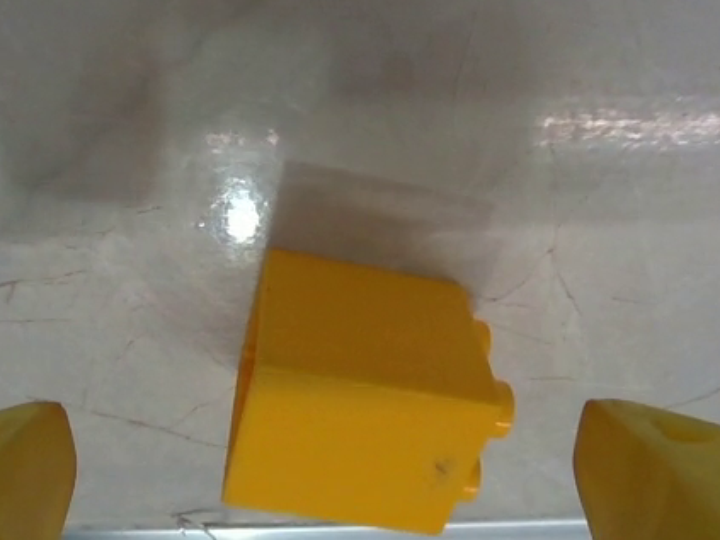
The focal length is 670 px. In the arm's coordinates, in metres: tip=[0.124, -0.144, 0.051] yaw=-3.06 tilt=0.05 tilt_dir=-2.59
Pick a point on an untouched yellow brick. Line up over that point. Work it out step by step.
Untouched yellow brick: pixel (360, 394)
Spot straight below the gripper: (320, 398)
Offset right in the picture ≈ 0.006 m
Offset up in the picture ≈ 0.001 m
Picture right, in the arm's axes = (cos(yaw), sin(yaw)) = (cos(-3.06), sin(-3.06)) = (-0.997, -0.082)
Picture up, in the arm's axes = (-sin(yaw), cos(yaw)) = (0.082, -0.997)
Move = offset right × picture right + offset up × picture up = 0.006 × (-0.997, -0.082) + 0.001 × (0.082, -0.997) = (-0.006, -0.001) m
Goal = tip + move = (0.124, -0.144) + (-0.006, -0.001) = (0.118, -0.145) m
Distance to move = √((-0.006)² + (-0.001)²) = 0.006 m
Lined up already (within 0.02 m)? 0.006 < 0.02, so yes
